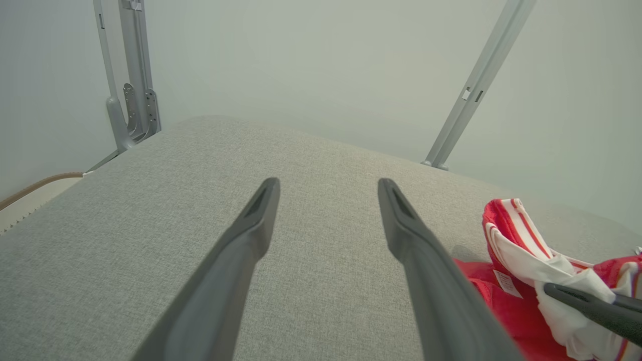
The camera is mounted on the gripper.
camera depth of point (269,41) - 64 centimetres
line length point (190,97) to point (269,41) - 32 centimetres
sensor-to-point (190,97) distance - 76 centimetres
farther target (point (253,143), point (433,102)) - point (433,102)
